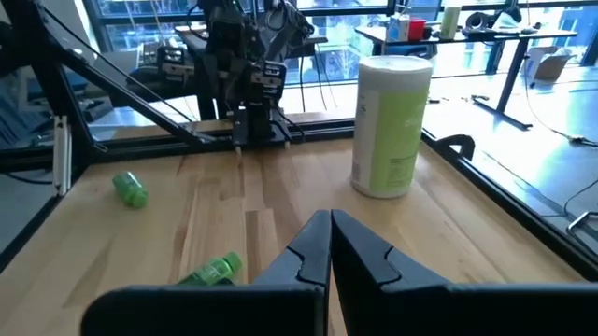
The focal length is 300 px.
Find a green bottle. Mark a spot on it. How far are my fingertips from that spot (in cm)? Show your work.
Where the fingertips would meet: at (334, 218), depth ≈ 10.9 cm
Green bottle: at (132, 192), depth ≈ 49.3 cm
Forward = object depth − fingertip depth = 49.3 − 10.9 = 38.4 cm
Right of the fingertips ≈ -29.5 cm
Down from the fingertips ≈ 2.3 cm
Distance = √(forward² + right² + down²) = √(38.4² + (-29.5)² + 2.3²) = 48.5 cm
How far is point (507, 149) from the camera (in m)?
2.378
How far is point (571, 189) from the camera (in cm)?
190.8
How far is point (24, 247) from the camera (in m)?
0.420
